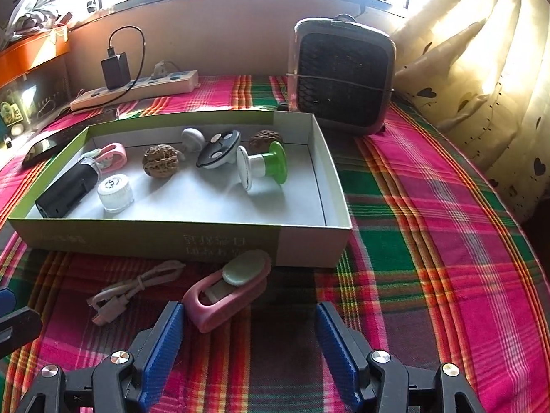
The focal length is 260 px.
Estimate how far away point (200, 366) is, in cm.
11.4
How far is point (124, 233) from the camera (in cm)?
13.3
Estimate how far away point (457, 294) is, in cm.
13.2
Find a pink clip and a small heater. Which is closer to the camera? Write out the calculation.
Pink clip: at (206, 316), depth ≈ 11.1 cm
Small heater: at (340, 60), depth ≈ 20.0 cm
Compare the depths: 11.1 < 20.0
Answer: pink clip
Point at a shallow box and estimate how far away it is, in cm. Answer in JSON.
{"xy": [188, 212], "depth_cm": 17.9}
